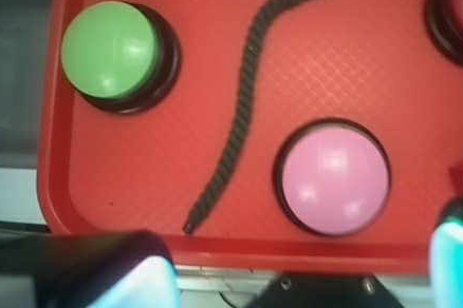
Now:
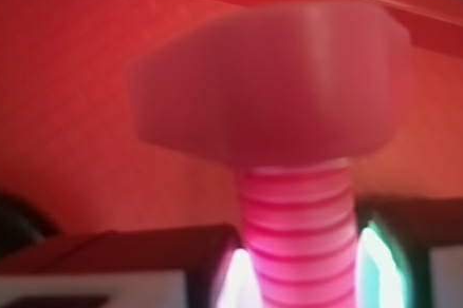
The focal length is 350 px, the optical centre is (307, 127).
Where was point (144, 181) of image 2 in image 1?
out of view
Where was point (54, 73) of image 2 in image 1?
out of view
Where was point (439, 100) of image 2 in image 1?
out of view
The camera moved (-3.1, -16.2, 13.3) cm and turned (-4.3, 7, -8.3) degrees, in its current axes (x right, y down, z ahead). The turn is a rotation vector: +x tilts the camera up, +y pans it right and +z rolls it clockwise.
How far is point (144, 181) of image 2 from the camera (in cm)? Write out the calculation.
In image 1: out of view, so can't triangulate
Depth ≈ 12.4 cm
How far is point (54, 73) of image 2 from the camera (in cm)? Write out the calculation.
In image 1: out of view, so can't triangulate
Depth ≈ 11.8 cm
